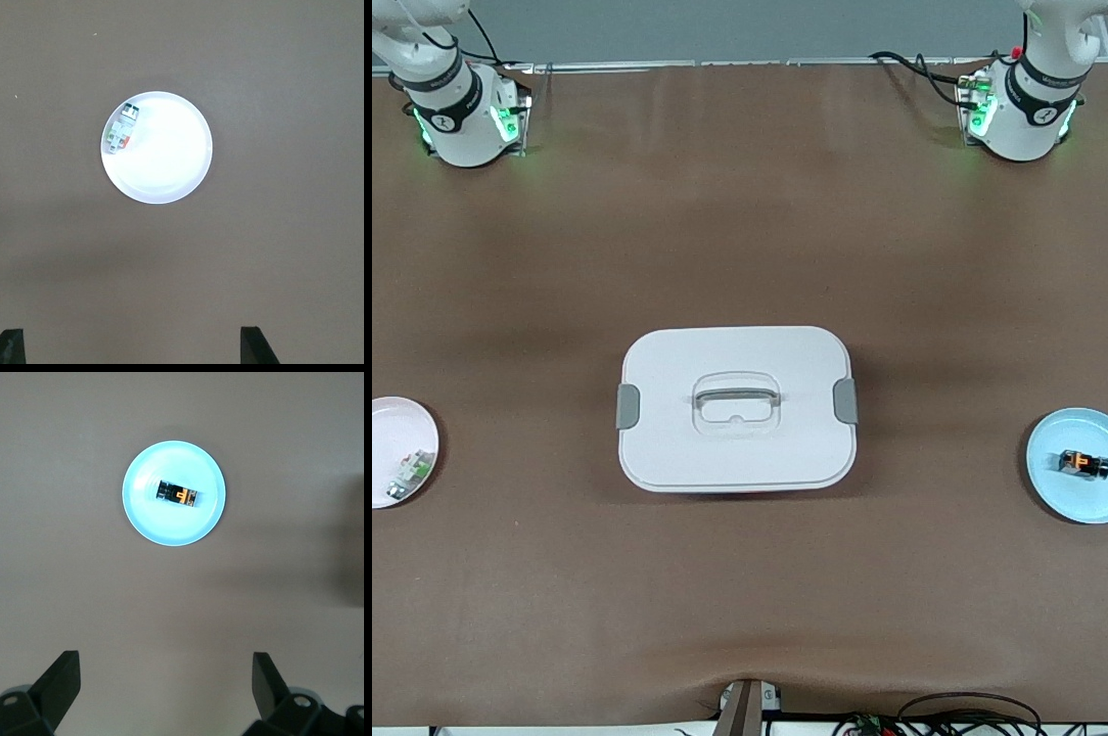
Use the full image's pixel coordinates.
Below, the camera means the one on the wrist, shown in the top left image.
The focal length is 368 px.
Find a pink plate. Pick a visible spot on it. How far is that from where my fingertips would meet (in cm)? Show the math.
Where the fingertips would meet: at (132, 335), depth ≈ 16.4 cm
Pink plate: at (174, 172), depth ≈ 62.4 cm
Ahead = object depth − fingertip depth = 62.4 − 16.4 = 46.0 cm
Right of the fingertips ≈ 4.2 cm
Down from the fingertips ≈ -10.8 cm
Total distance = √(ahead² + right² + down²) = √(46.0² + 4.2² + (-10.8)²) = 47.4 cm
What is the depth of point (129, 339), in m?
0.676
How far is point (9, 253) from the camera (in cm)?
65.6
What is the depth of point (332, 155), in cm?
61.9
